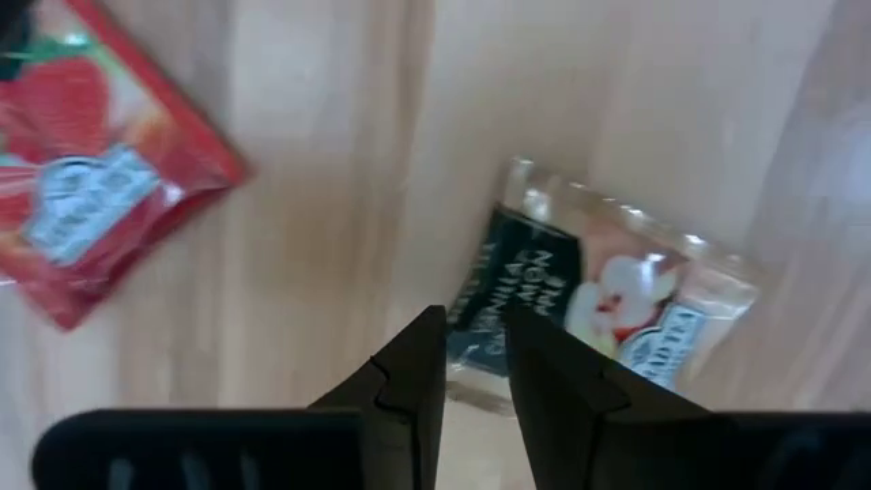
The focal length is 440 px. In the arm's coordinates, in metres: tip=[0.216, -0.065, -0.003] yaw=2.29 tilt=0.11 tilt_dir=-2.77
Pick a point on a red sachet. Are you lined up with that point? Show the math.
Red sachet: at (94, 204)
Where the gripper would land: (475, 314)
Error right in the picture ≈ -0.090 m
Error up in the picture ≈ 0.031 m
Picture right, in the arm's axes = (cos(yaw), sin(yaw)) = (cos(2.29), sin(2.29)) = (-0.659, 0.752)
Picture up, in the arm's axes = (-sin(yaw), cos(yaw)) = (-0.752, -0.659)
Move = error right × picture right + error up × picture up = -0.090 × (-0.659, 0.752) + 0.031 × (-0.752, -0.659) = (0.036, -0.088) m
Goal = tip + move = (0.216, -0.065) + (0.036, -0.088) = (0.252, -0.153) m
Distance to move = √(0.036² + (-0.088)²) = 0.095 m
Lined up (within 0.02 m)? 0.095 ≥ 0.02, so no
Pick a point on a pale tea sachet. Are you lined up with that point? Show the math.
Pale tea sachet: at (598, 306)
Where the gripper would land: (475, 314)
Error right in the picture ≈ 0.033 m
Error up in the picture ≈ 0.001 m
Picture right, in the arm's axes = (cos(yaw), sin(yaw)) = (cos(2.29), sin(2.29)) = (-0.659, 0.752)
Picture up, in the arm's axes = (-sin(yaw), cos(yaw)) = (-0.752, -0.659)
Move = error right × picture right + error up × picture up = 0.033 × (-0.659, 0.752) + 0.001 × (-0.752, -0.659) = (-0.022, 0.024) m
Goal = tip + move = (0.216, -0.065) + (-0.022, 0.024) = (0.194, -0.041) m
Distance to move = √((-0.022)² + 0.024²) = 0.033 m
Lined up (within 0.02 m)? 0.033 ≥ 0.02, so no
